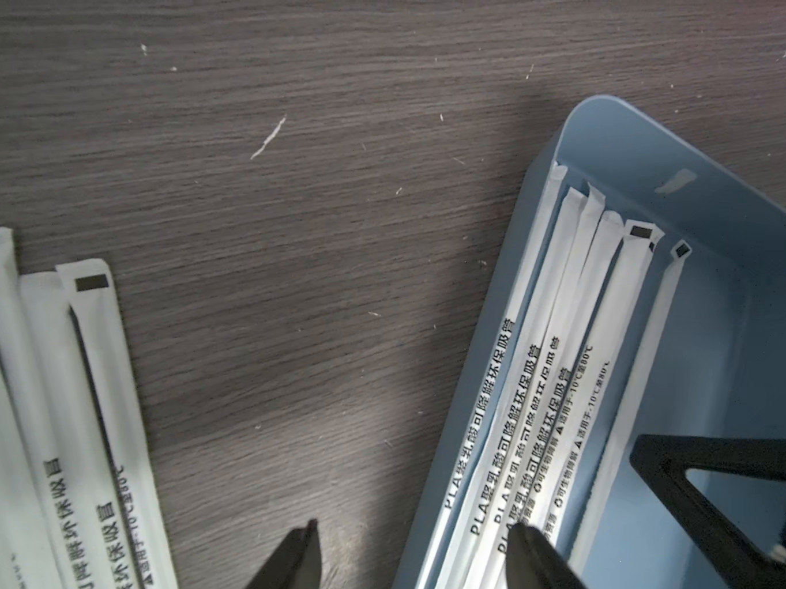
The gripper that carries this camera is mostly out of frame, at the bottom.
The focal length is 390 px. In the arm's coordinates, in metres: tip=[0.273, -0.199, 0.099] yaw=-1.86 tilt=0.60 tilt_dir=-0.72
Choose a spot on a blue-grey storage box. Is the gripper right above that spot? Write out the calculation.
Blue-grey storage box: at (744, 351)
Spot straight below the gripper: (353, 467)
Offset right in the image ≈ 0.232 m
Offset up in the image ≈ 0.050 m
Image right, in the arm's axes = (cos(yaw), sin(yaw)) = (cos(-1.86), sin(-1.86)) = (-0.285, -0.958)
Image up, in the arm's axes = (-sin(yaw), cos(yaw)) = (0.958, -0.285)
Move = offset right · image right + offset up · image up = 0.232 · (-0.285, -0.958) + 0.050 · (0.958, -0.285) = (-0.018, -0.237) m
Goal = tip + move = (0.273, -0.199) + (-0.018, -0.237) = (0.255, -0.436) m
Length of the move = √((-0.018)² + (-0.237)²) = 0.238 m
Lined up (within 0.02 m)? 0.238 ≥ 0.02, so no
